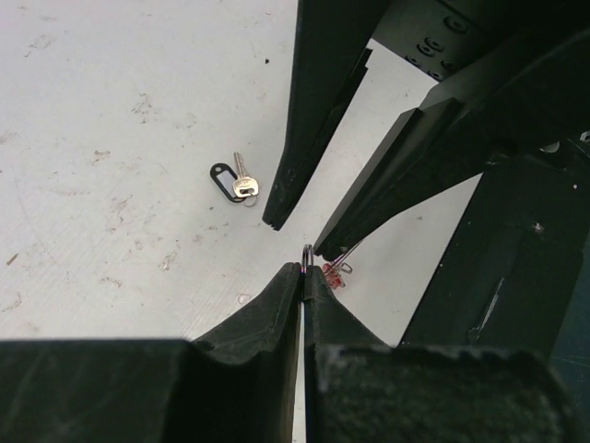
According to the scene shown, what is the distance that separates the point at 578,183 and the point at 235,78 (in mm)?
402

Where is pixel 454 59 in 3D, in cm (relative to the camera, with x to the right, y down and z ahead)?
(4.9, -4.9, 11.9)

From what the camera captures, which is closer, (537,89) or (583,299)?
(537,89)

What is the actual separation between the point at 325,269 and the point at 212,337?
12.11 inches

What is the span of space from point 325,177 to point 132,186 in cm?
19.5

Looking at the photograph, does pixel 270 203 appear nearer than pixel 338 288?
Yes

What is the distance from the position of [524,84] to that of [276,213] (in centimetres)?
8.9

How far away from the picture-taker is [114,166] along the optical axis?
16.25 inches

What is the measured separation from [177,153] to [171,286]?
0.453ft

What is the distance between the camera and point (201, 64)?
0.458 m

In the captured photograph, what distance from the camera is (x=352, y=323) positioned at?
8.8 centimetres

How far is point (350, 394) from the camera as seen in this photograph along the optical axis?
31 mm

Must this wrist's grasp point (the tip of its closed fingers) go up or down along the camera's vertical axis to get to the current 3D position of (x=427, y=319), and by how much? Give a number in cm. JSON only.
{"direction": "down", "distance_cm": 7.5}

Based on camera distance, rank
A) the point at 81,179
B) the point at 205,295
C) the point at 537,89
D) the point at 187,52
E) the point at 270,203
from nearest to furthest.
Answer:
the point at 537,89
the point at 270,203
the point at 205,295
the point at 81,179
the point at 187,52

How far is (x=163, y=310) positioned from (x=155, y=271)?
0.123 feet

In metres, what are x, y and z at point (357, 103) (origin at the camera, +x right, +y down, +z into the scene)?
(0.071, -0.133, 0.451)

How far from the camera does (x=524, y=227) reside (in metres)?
0.407

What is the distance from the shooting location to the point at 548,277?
390 millimetres

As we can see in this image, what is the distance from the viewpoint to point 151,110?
0.436 m

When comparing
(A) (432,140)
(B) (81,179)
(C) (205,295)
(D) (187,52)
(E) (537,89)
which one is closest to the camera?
(E) (537,89)

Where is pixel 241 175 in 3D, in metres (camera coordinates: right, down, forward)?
(-0.054, -0.046, 0.413)

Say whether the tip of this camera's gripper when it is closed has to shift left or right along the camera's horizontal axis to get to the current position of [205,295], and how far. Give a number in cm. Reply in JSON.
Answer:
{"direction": "left", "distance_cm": 8.6}

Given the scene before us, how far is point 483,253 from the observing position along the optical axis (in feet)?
1.302

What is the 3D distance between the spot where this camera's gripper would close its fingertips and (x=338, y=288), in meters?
0.240

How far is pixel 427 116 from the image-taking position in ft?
0.362

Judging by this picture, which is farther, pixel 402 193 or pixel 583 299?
pixel 583 299

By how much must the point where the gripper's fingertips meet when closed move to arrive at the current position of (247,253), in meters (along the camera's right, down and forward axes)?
(-0.049, 0.012, 0.240)
